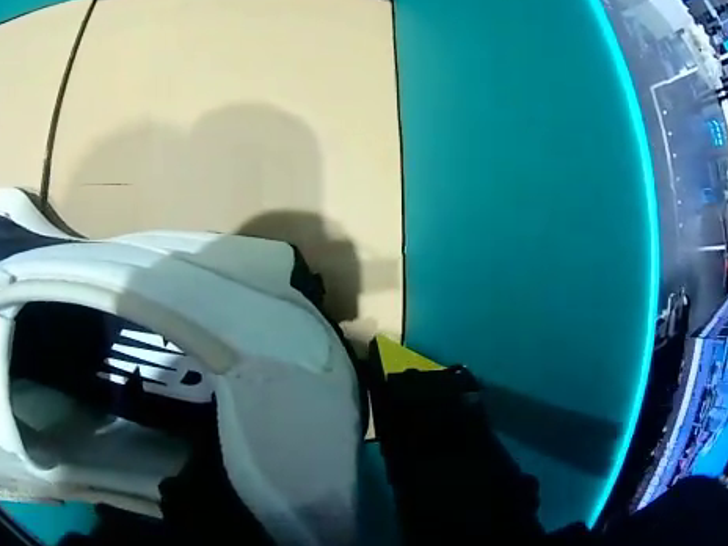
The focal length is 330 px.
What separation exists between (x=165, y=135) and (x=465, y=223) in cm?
15.1

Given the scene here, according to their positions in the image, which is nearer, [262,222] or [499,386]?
[499,386]

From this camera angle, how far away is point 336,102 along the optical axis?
164 millimetres

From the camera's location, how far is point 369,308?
0.175 metres

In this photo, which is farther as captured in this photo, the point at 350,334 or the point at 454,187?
the point at 350,334

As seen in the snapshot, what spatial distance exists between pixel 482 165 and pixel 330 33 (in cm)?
12.9

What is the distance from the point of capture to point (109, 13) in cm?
11.3

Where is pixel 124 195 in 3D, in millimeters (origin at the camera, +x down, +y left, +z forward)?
(-35, 122, 135)

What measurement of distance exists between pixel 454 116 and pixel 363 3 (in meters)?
0.121

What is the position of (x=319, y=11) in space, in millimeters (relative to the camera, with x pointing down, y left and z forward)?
(-157, 26, 155)

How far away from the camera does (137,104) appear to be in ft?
0.430

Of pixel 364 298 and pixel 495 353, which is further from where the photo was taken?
pixel 364 298

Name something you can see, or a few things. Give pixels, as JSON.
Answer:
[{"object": "white lace-up sneaker", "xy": [154, 313]}]

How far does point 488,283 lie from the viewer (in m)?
0.112

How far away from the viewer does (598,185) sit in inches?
2.55

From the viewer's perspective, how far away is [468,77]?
0.109m

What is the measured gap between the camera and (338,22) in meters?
0.159

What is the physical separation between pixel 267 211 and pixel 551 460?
159 millimetres
